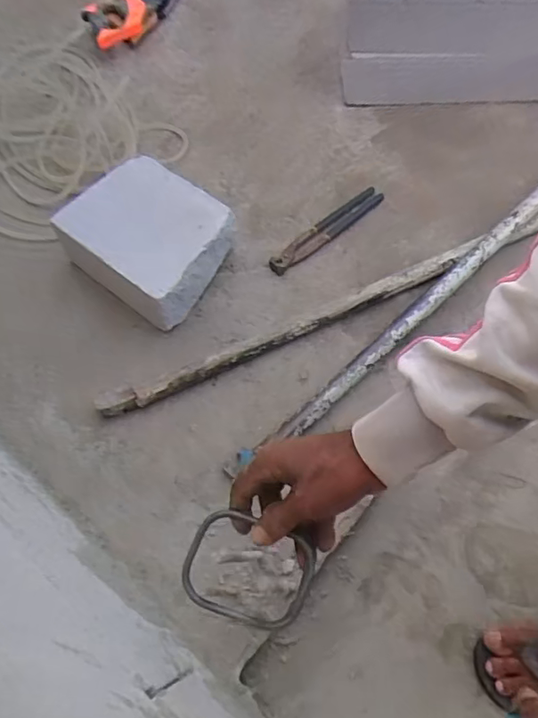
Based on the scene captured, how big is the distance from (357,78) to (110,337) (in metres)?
0.658

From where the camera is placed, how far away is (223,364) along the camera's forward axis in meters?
0.818

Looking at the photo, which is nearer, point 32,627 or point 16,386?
point 32,627

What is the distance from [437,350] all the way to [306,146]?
78.5 centimetres

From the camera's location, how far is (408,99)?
1.064 m

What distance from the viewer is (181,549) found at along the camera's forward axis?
0.725 meters

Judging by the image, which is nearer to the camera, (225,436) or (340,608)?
(340,608)

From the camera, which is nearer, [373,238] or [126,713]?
[126,713]

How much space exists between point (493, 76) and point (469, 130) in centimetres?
9.9

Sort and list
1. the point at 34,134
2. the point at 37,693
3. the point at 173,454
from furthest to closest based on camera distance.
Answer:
the point at 34,134 > the point at 173,454 > the point at 37,693

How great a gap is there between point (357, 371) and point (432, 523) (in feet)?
0.771

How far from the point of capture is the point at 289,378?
834mm

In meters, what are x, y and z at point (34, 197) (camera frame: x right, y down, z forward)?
(-0.427, -0.294, 1.002)

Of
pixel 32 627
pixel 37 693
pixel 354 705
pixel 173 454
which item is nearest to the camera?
pixel 37 693

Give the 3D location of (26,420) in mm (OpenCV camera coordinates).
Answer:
(-360, 92, 819)

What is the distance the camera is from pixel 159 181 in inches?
34.43

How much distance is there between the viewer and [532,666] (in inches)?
26.06

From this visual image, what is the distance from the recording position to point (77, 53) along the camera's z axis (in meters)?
1.121

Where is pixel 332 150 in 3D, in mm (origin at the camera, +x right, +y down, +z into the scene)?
(120, -393, 1038)

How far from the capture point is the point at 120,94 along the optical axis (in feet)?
3.521

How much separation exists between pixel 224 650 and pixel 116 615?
9.07 inches

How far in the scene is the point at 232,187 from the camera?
1004mm

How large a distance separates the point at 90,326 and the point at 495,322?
2.276 feet
